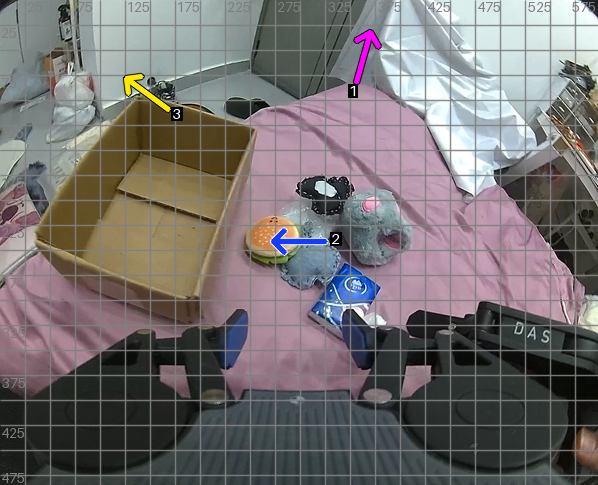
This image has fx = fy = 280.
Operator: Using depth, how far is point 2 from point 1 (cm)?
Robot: Best guess: 72.1 cm.
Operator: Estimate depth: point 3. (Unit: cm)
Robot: Maybe 85.1 cm.
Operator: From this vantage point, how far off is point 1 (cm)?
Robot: Point 1 sits about 58.9 cm away.
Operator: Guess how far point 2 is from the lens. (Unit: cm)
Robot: That's 28.1 cm.
